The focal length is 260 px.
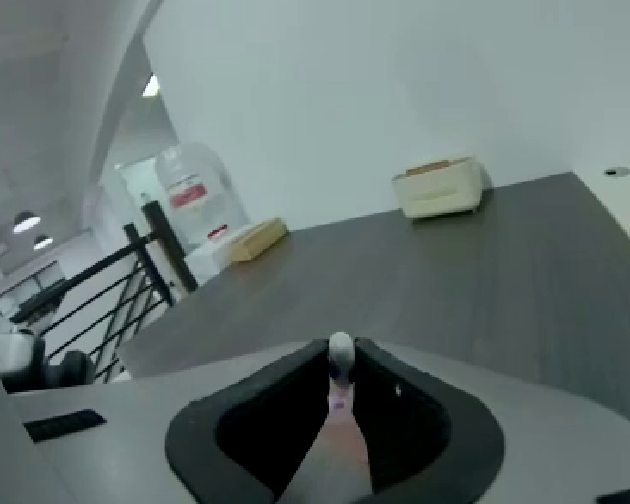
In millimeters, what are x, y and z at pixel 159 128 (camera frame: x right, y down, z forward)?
(-1749, -1307, 2446)

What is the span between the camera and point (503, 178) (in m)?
0.553

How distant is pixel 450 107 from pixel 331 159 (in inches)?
15.40

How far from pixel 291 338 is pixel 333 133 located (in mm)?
598

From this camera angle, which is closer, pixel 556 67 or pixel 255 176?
pixel 556 67

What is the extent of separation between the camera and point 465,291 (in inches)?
13.50

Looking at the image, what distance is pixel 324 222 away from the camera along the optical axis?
0.947 m

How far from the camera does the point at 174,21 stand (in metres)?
0.783

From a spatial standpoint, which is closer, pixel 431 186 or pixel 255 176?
pixel 431 186

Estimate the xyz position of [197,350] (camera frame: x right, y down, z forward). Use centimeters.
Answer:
(-25.0, 21.1, 52.6)

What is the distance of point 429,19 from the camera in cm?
43.0

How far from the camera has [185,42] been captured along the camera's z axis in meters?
0.815

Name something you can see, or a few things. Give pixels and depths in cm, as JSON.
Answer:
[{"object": "toothbrush", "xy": [341, 362], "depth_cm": 10.3}]

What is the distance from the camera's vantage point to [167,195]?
0.932 m

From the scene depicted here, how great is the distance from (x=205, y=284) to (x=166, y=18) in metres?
1.167

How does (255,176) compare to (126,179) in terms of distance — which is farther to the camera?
(126,179)

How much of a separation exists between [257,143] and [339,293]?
684 mm

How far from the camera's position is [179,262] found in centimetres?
196.4
